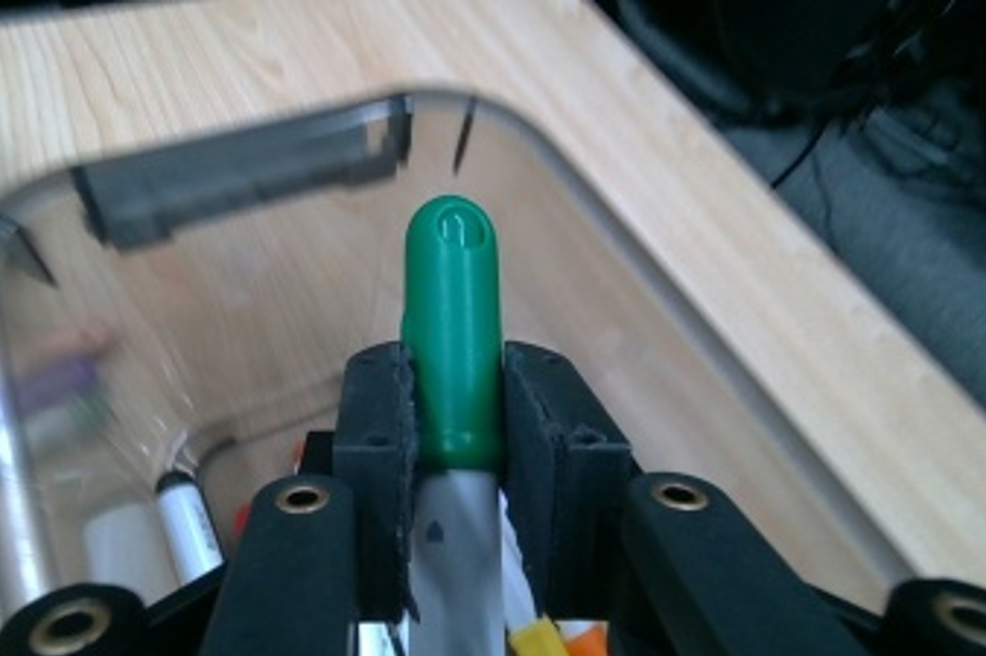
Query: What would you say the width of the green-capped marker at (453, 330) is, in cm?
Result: 1.8 centimetres
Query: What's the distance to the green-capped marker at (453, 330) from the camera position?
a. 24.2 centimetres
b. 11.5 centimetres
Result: b
